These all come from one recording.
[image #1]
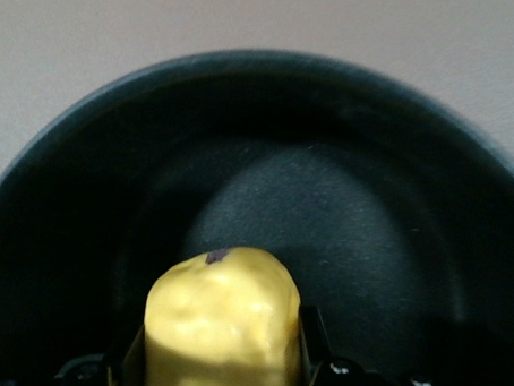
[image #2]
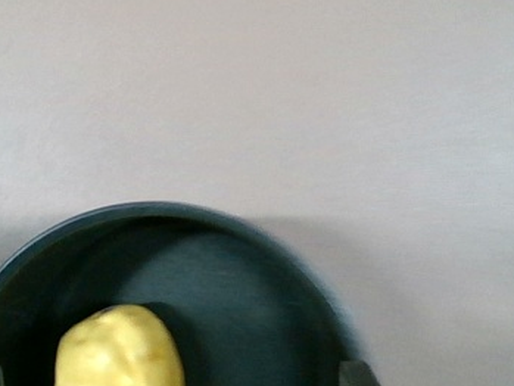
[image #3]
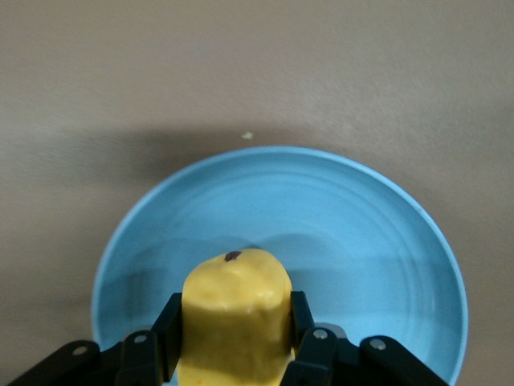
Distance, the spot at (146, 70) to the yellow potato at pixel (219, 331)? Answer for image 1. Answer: Just about 8.2 centimetres.
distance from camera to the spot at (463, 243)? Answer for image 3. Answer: 17.7 centimetres.
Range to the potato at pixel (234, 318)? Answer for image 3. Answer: The potato at pixel (234, 318) sits about 13.5 centimetres away.
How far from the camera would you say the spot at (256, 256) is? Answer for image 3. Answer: Somewhere near 15.5 centimetres.
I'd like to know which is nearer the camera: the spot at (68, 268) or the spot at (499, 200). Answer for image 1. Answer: The spot at (499, 200) is closer.
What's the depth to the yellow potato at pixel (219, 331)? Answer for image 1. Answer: Somewhere near 13.9 centimetres.
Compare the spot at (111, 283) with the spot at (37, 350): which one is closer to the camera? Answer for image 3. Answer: The spot at (111, 283) sits closer.
